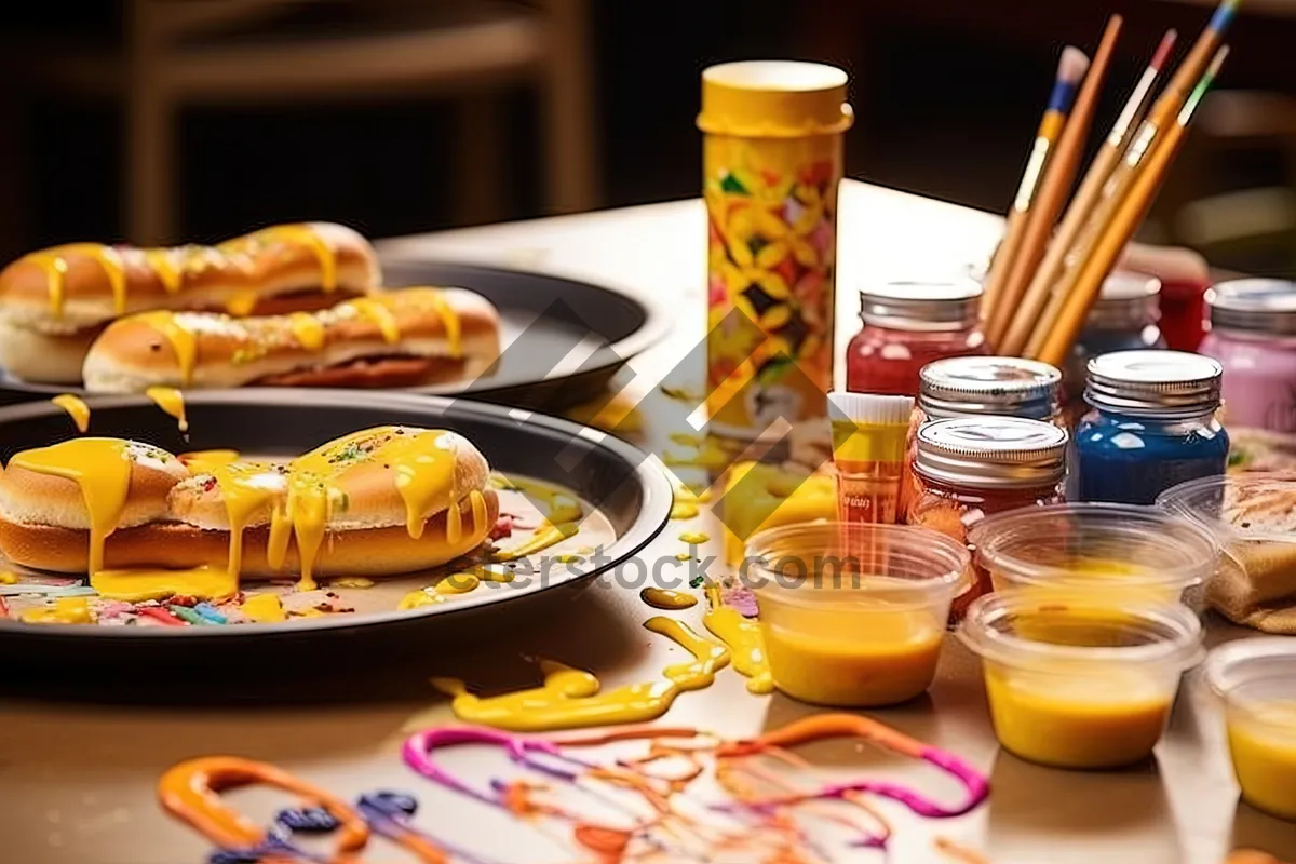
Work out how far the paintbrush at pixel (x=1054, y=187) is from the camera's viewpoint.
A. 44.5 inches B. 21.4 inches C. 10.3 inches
A. 44.5 inches
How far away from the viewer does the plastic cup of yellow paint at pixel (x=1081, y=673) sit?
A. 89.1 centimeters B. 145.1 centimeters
A. 89.1 centimeters
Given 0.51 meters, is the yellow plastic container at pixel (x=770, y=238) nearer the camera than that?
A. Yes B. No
B. No
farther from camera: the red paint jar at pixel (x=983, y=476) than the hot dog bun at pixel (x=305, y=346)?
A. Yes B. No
B. No
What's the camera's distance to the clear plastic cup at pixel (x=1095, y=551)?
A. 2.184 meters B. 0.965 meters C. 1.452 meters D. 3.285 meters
B. 0.965 meters
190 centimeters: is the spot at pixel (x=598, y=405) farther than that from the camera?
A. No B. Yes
A. No
